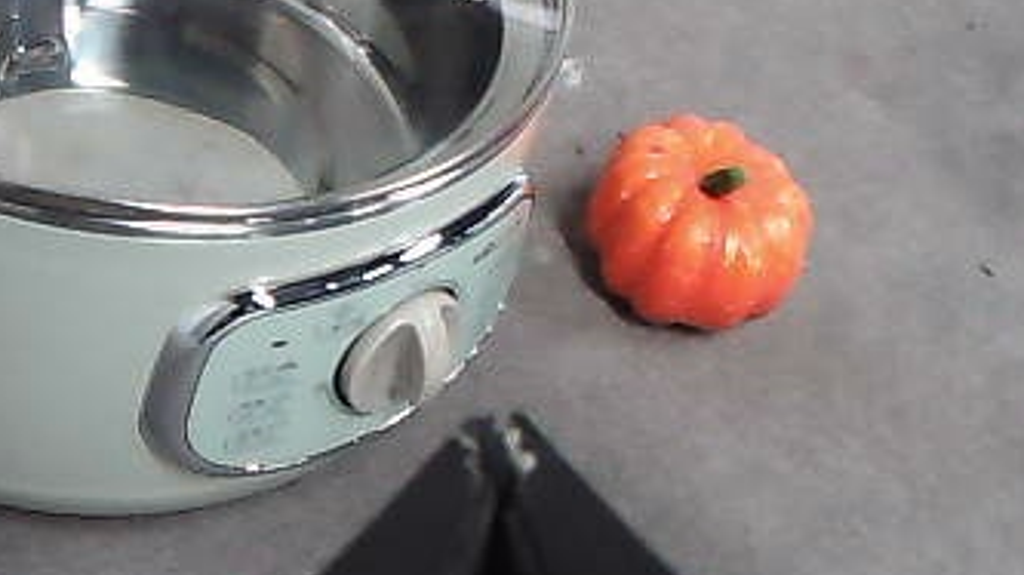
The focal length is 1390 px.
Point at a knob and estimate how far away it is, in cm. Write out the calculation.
Pixel: (401, 361)
Edge pixels: (352, 408), (457, 303)
Size in the image = √((457 - 352)² + (408 - 303)²) = 148 px
Actual size ≈ 3.8 cm
Distance = focal length × actual size / size in the image = 1390 × 3.8 / 148 = 35.7 cm
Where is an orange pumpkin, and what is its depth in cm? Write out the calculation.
Pixel: (702, 222)
Edge pixels: (609, 163), (785, 292)
Size in the image = √((785 - 609)² + (292 - 163)²) = 218 px
Actual size ≈ 7.9 cm
Distance = focal length × actual size / size in the image = 1390 × 7.9 / 218 = 50.4 cm
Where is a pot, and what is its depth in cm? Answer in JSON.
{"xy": [99, 32], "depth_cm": 49.4}
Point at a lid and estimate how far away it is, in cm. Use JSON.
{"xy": [210, 1], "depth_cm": 48.8}
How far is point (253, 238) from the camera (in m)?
0.314
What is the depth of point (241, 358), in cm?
33.1
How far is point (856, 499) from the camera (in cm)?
48.4
